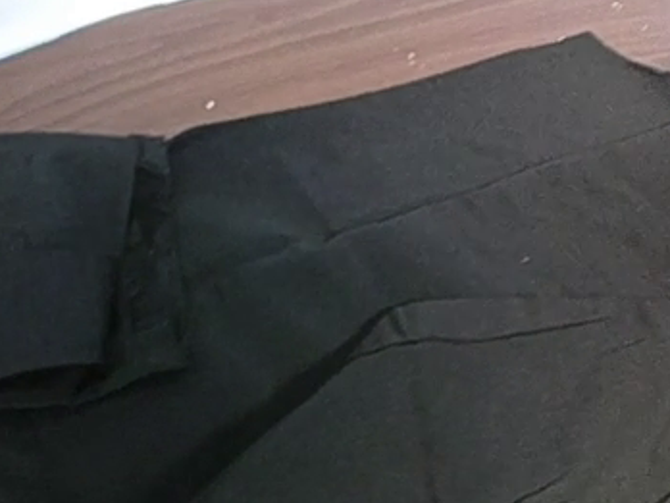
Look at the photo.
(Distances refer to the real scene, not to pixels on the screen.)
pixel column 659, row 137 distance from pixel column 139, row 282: 350 mm
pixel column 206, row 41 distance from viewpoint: 428 mm
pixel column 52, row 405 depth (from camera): 245 mm
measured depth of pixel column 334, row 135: 370 mm
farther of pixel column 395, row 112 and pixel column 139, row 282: pixel column 395, row 112
